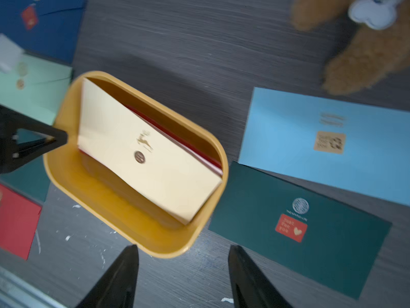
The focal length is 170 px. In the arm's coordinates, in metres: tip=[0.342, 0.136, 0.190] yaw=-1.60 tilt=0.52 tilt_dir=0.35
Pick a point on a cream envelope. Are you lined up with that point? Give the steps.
Cream envelope: pixel (146, 160)
Where the gripper would land: (209, 199)
Error right in the image ≈ -0.088 m
Error up in the image ≈ 0.045 m
Image right, in the arm's axes = (cos(yaw), sin(yaw)) = (cos(-1.60), sin(-1.60)) = (-0.029, -1.000)
Image up, in the arm's axes = (-sin(yaw), cos(yaw)) = (1.000, -0.029)
Move = error right × image right + error up × image up = -0.088 × (-0.029, -1.000) + 0.045 × (1.000, -0.029) = (0.048, 0.087) m
New position = tip + move = (0.342, 0.136) + (0.048, 0.087) = (0.390, 0.223) m
Length of the move = √(0.048² + 0.087²) = 0.099 m
Lined up (within 0.02 m)? 0.099 ≥ 0.02, so no
